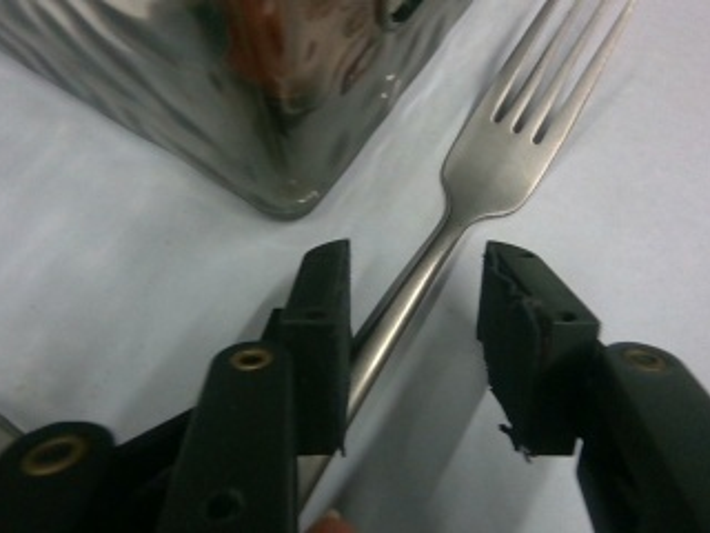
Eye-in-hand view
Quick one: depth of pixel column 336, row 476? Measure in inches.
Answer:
3.8
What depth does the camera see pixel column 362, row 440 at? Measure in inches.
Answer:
3.9
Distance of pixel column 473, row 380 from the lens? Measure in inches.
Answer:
4.1
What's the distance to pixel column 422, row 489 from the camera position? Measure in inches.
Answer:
3.8
